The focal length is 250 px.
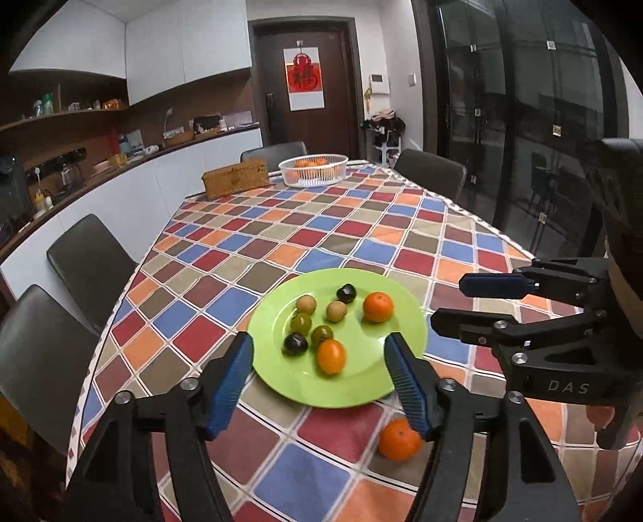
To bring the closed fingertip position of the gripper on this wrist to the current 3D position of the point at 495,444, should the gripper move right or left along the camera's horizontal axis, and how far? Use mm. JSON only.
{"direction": "right", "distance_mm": 61}

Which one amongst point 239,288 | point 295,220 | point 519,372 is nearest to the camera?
point 519,372

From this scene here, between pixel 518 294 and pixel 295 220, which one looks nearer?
pixel 518 294

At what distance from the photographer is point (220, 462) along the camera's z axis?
0.580ft

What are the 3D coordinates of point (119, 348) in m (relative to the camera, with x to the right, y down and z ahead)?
(-0.333, 0.126, 0.300)

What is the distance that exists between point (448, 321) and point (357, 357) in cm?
15.9

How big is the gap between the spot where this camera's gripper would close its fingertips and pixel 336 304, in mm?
182

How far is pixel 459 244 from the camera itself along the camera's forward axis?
45.0 cm

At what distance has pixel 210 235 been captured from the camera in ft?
1.945

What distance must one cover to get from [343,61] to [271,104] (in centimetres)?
84.6

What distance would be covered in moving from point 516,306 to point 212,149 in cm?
199.4

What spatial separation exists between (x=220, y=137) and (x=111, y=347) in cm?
176.8

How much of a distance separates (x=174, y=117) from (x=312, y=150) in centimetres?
136.9

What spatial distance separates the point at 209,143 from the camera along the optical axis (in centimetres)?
156.8

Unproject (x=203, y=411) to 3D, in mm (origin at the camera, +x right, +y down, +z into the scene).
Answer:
(-40, 48, 69)

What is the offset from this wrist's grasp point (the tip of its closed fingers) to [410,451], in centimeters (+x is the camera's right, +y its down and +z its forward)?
(7.7, 11.4, 2.5)

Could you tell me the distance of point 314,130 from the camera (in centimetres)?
212.4

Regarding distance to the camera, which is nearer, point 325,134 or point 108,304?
point 108,304

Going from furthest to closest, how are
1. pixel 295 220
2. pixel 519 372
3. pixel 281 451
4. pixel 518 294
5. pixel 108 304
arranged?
pixel 108 304 > pixel 295 220 > pixel 281 451 > pixel 518 294 > pixel 519 372

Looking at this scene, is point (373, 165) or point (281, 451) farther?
point (373, 165)

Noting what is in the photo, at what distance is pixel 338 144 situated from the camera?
2254 millimetres

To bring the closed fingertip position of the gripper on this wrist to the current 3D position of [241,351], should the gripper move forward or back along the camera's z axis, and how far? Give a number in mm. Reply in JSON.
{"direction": "back", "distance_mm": 24}

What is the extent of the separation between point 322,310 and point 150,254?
1.703 feet

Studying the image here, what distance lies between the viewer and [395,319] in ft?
0.991

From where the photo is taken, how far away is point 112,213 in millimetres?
938

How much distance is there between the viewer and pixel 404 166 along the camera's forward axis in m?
0.851

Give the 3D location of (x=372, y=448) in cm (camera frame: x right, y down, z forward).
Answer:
(5.0, 16.4, 18.5)
